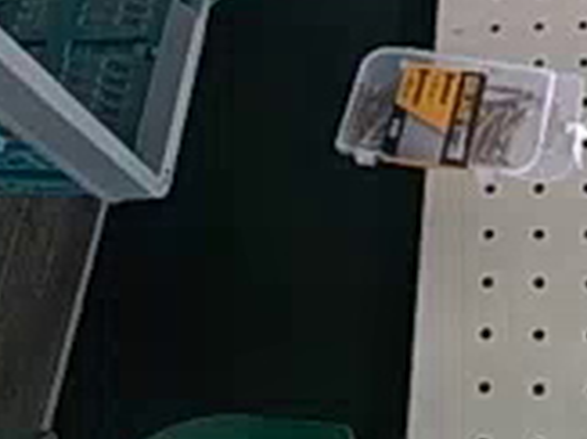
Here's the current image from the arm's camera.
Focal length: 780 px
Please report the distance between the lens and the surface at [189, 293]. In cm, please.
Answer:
53.9 cm.
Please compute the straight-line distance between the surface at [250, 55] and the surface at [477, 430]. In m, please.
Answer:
0.330 m.
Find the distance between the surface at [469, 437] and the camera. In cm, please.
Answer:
40.9 cm.
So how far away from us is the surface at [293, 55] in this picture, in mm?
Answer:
589 mm.
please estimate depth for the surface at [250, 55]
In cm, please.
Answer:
60.2 cm.
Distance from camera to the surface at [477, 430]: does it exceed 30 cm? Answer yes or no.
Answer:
Yes.
